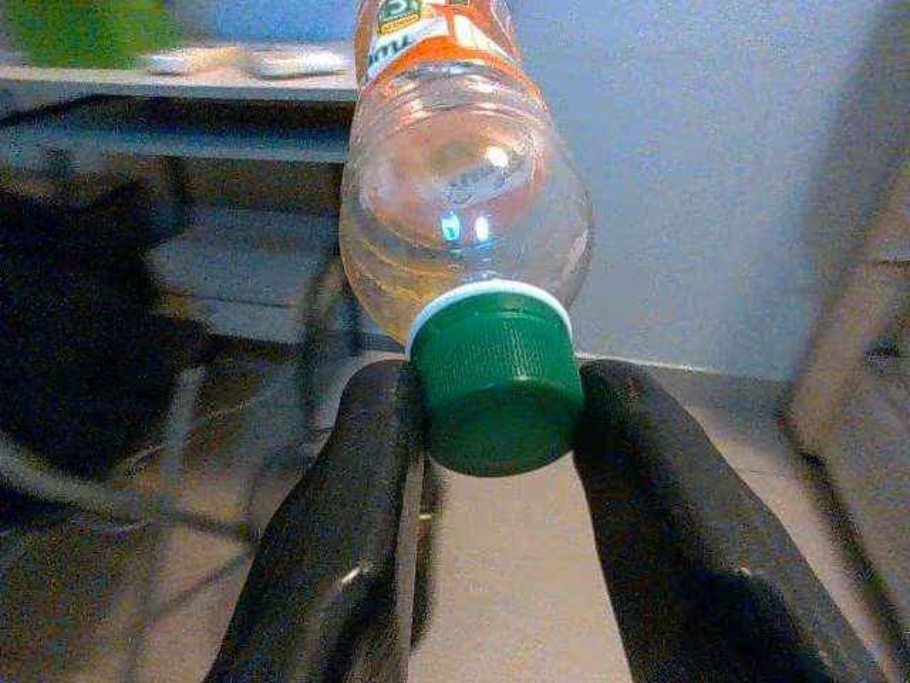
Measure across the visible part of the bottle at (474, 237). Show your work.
Actual span ≈ 5.7 cm
Endpoints: (340, 237), (590, 237)
Span in pixels = 590 − 340 = 250 px
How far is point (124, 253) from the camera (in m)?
0.796
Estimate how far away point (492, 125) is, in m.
0.125
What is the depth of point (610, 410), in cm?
8.2
